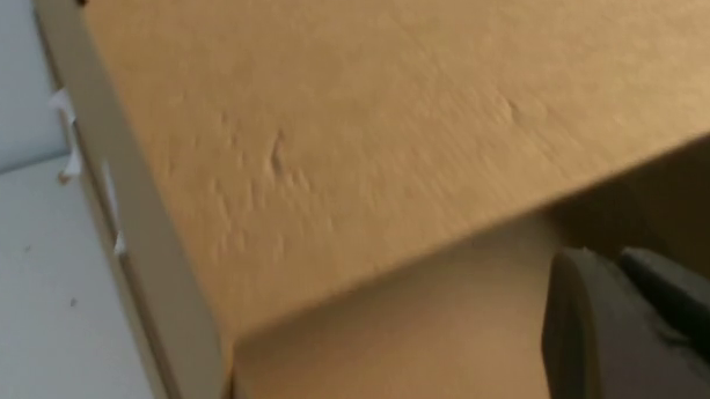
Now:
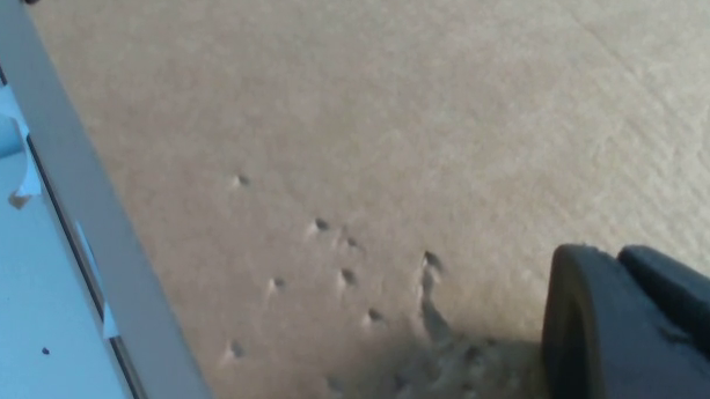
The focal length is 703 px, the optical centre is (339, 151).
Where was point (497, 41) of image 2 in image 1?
[346, 35]
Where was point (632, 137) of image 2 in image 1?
[413, 86]
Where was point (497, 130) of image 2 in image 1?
[334, 80]
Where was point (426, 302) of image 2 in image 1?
[273, 154]
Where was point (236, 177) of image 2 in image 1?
[182, 94]
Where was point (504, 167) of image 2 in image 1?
[333, 97]
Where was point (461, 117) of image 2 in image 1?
[314, 72]
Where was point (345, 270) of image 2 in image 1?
[233, 136]
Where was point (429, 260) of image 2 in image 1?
[279, 137]
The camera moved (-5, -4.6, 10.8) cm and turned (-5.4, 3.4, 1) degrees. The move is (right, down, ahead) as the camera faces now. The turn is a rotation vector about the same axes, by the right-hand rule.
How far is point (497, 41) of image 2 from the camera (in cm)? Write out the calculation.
Same point in image 1: (346, 35)
Lens distortion: small
Without the rotation = (346, 35) rotated by (5.4, -3.4, -1) degrees = (301, -34)
Shift in x = 301 − 497 = -196 px
Pixels from centre = 301 − 339 = -38 px
Depth = (focal length × move right − pixels from centre × move ahead) / shift = (703 × (-5) − (-38) × 10.8) / (-196) = (-3515 − (-410.4)) / (-196) = -3104.6 / (-196) = 15.8 cm
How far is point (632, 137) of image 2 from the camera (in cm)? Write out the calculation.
Same point in image 1: (413, 86)
Lens distortion: small
Without the rotation = (413, 86) rotated by (5.4, -3.4, -1) degrees = (370, 18)
Shift in x = 370 − 632 = -262 px
Pixels from centre = 370 − 339 = 31 px
Depth = (focal length × move right − pixels from centre × move ahead) / shift = (703 × (-5) − 31 × 10.8) / (-262) = (-3515 − 334.8) / (-262) = -3849.8 / (-262) = 14.7 cm
